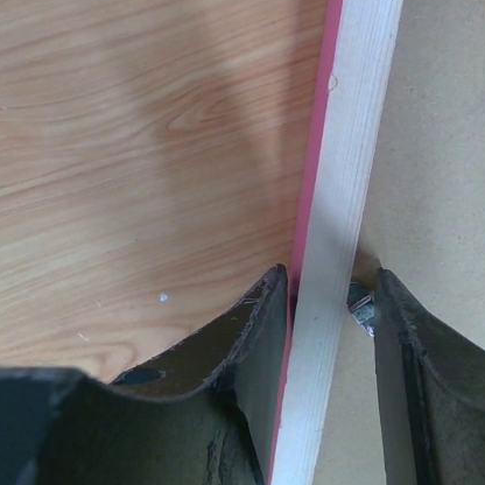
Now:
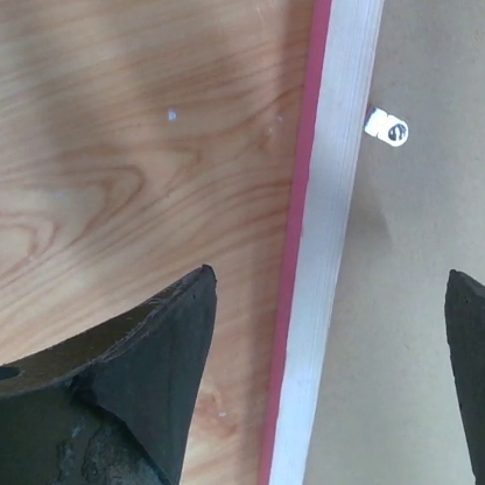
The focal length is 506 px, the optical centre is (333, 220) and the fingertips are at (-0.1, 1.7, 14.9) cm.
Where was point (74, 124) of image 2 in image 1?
[71, 307]
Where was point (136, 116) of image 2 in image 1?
[130, 298]
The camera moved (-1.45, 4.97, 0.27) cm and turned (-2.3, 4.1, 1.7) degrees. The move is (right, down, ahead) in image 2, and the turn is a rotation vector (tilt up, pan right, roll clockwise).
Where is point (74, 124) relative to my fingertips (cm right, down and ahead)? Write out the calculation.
In image 1: (71, 307)
Lens distortion: small
With the camera's turn undone = (71, 307) rotated by (2.3, -4.1, -1.7) degrees = (28, 298)
Parallax in y = 298 − 124 = 174 px
Pixels from centre = 298 − 220 = 78 px
Depth = (focal length × move down − pixels from centre × move ahead) / parallax = (506 × 4.97 − 78 × 0.27) / 174 = (2514.82 − 21.06) / 174 = 2493.76 / 174 = 14.3 cm
Right of the camera = (x − centre x) × depth / focal length = (74 − 333) × 14.3 / 506 = -7.3 cm
Down from the camera = (y − centre y) × depth / focal length = (124 − 220) × 14.3 / 506 = -2.7 cm
Offset = (right, down, depth) − fingertips = (-7.3, -2.7, 14.3) − (-0.1, 1.7, 14.9) = (-7.2, -4.4, -0.6) cm
Between the fingers? no
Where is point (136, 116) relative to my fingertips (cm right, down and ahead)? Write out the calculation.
In image 1: (130, 298)
Lens distortion: small
With the camera's turn undone = (130, 298) rotated by (2.3, -4.1, -1.7) degrees = (90, 286)
Parallax in y = 286 − 116 = 170 px
Pixels from centre = 286 − 220 = 66 px
Depth = (focal length × move down − pixels from centre × move ahead) / parallax = (506 × 4.97 − 66 × 0.27) / 170 = (2514.82 − 17.82) / 170 = 2497 / 170 = 14.7 cm
Right of the camera = (x − centre x) × depth / focal length = (136 − 333) × 14.7 / 506 = -5.7 cm
Down from the camera = (y − centre y) × depth / focal length = (116 − 220) × 14.7 / 506 = -3.0 cm
Offset = (right, down, depth) − fingertips = (-5.7, -3.0, 14.7) − (-0.1, 1.7, 14.9) = (-5.6, -4.7, -0.2) cm
Between the fingers? no
